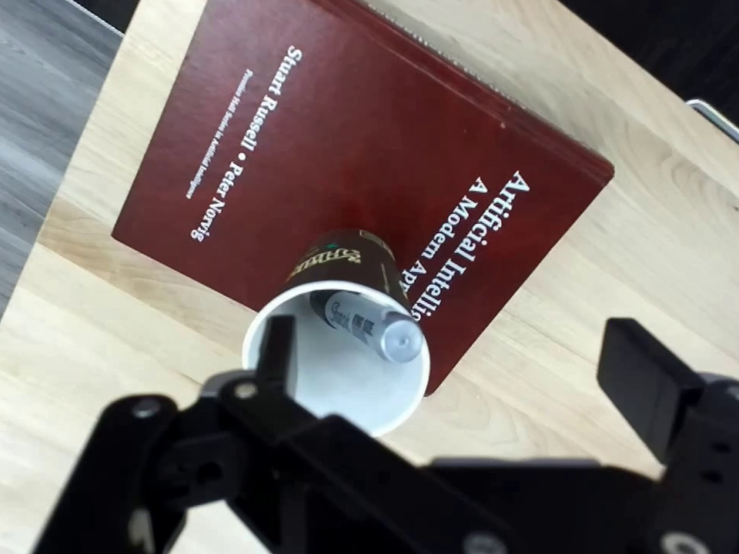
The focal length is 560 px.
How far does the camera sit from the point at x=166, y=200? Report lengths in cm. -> 34.5 cm
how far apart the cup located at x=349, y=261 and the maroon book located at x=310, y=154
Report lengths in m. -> 0.086 m
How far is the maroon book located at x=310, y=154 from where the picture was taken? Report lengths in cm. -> 33.0 cm
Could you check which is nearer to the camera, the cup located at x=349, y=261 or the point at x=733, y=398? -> the point at x=733, y=398
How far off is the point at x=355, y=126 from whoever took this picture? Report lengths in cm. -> 32.3 cm
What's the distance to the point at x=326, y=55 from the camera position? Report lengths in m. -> 0.307 m
